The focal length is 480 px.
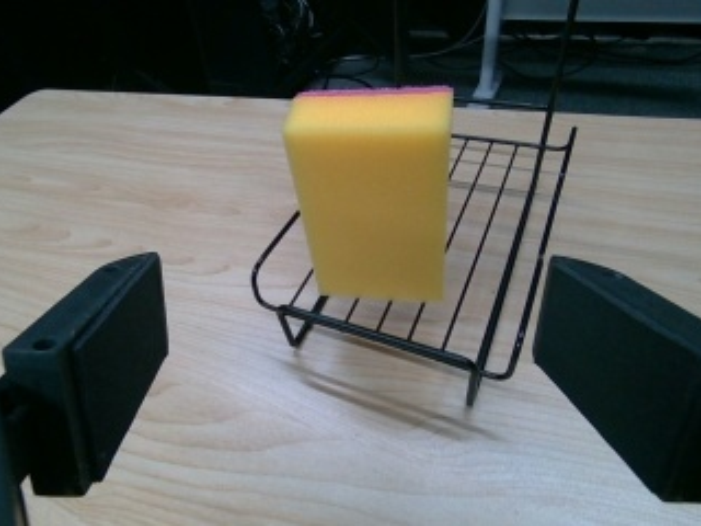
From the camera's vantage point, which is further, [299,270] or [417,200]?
[299,270]

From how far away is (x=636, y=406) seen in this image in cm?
7.6

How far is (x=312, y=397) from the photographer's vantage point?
0.269m

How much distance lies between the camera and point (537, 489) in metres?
0.226

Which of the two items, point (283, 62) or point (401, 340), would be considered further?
point (283, 62)

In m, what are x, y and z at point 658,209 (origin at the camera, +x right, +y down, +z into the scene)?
(0.206, -0.036, 0.337)

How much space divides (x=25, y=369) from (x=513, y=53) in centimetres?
208.6

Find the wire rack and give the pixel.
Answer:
(493, 318)

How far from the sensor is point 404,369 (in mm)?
275

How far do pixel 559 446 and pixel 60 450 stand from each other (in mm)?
234

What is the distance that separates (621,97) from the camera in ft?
5.225

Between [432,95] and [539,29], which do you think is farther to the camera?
[539,29]

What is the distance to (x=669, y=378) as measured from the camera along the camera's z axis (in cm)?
7.0

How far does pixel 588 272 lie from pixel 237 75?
1.750 metres

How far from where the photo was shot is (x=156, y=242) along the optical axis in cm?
38.0

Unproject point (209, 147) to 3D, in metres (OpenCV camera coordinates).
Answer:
(-0.141, -0.115, 0.465)

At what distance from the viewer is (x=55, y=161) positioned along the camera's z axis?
1.618ft

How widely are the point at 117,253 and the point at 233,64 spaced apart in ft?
4.719
